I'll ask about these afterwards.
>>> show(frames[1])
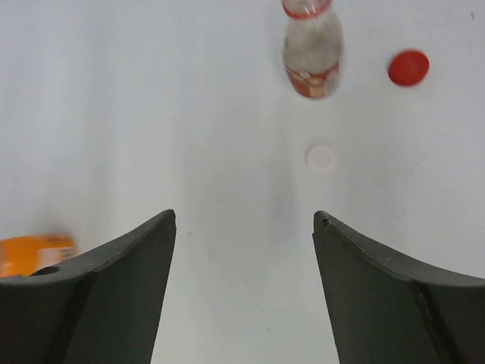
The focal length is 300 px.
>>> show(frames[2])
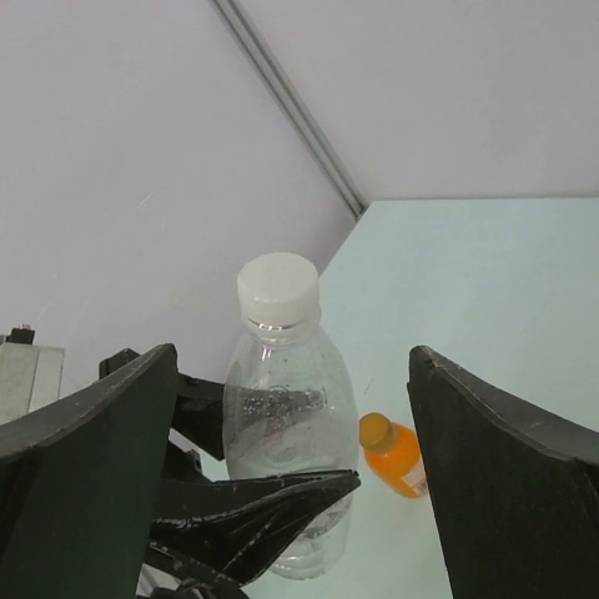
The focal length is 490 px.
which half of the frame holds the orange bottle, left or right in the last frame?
right
